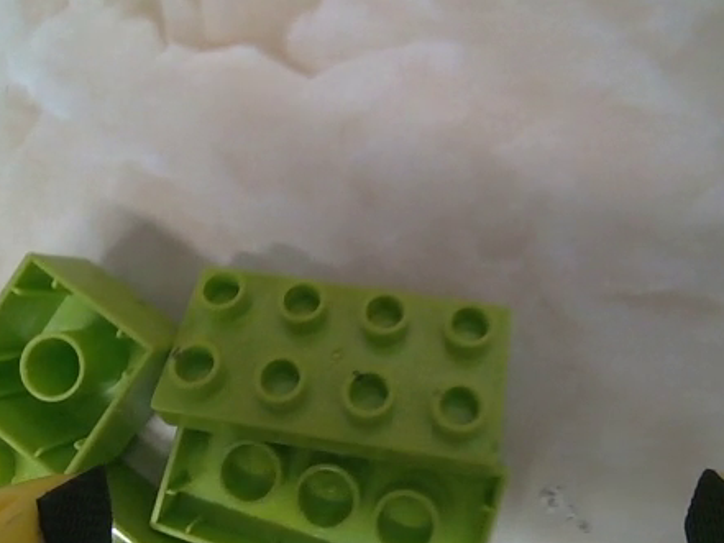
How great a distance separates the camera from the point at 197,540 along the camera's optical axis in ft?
0.418

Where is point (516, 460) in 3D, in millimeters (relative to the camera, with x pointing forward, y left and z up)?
(133, -32, -39)

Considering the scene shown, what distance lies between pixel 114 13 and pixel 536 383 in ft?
0.412

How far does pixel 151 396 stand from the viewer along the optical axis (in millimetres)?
135

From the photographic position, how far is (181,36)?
14.7 centimetres

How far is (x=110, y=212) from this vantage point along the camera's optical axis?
148 mm

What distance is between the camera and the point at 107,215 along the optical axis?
0.148 m

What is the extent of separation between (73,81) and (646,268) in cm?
13.4

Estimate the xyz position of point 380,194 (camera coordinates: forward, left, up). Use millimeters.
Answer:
(139, -4, 17)

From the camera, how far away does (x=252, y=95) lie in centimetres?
14.4

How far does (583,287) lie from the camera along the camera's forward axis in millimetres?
132

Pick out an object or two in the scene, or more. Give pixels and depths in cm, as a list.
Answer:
- eight-stud brick (334, 365): 12.2 cm
- table (608, 109): 13.2 cm

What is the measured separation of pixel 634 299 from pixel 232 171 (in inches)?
3.55

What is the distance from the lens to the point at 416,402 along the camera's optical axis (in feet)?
0.385

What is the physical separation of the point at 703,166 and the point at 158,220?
0.117m

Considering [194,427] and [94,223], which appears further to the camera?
[94,223]
